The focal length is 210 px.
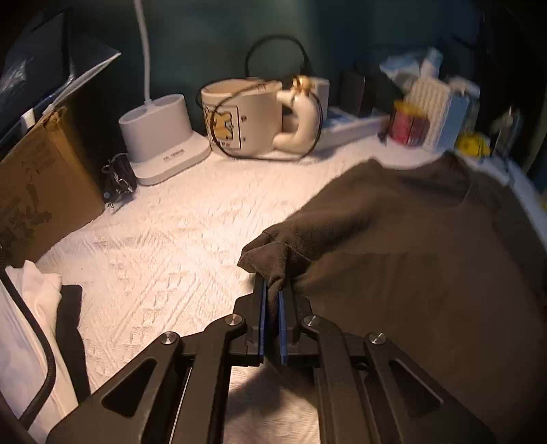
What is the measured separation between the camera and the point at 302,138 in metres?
0.21

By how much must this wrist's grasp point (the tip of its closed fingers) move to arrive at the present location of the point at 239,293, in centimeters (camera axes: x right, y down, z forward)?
(-2.1, 1.0, 0.3)

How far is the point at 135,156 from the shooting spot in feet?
0.70

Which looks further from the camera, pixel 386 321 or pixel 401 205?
pixel 401 205

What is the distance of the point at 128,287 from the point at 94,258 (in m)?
0.06

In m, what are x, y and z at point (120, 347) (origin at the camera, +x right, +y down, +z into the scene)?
(-0.107, 0.085, 0.101)

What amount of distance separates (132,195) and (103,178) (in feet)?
0.18

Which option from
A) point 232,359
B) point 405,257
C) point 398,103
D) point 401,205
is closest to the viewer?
point 232,359

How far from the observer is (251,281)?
14.0 centimetres

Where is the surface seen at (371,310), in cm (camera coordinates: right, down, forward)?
(6.6, 5.5, 12.0)

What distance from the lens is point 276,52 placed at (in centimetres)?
20.0

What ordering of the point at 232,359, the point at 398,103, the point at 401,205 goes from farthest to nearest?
the point at 398,103, the point at 401,205, the point at 232,359

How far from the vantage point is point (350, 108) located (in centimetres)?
25.6

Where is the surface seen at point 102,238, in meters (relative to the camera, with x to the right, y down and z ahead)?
(-0.167, 0.012, 0.157)

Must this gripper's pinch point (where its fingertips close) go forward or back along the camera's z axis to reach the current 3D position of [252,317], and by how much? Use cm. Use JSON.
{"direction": "back", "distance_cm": 4.7}

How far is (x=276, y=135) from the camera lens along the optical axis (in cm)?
23.2

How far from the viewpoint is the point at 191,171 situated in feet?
0.72

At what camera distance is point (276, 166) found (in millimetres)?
223

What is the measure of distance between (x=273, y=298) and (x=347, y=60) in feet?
1.01

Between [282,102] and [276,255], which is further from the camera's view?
[282,102]

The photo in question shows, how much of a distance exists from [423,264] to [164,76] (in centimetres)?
34.4

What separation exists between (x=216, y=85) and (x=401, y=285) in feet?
0.94

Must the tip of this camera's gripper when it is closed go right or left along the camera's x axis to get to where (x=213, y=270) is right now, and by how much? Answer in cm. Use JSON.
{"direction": "left", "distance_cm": 4.1}

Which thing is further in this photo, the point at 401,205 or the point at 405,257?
the point at 401,205

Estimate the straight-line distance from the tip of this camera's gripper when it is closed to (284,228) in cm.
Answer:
3.6

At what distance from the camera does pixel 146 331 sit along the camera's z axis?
4.42 inches

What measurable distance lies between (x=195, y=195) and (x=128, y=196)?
86mm
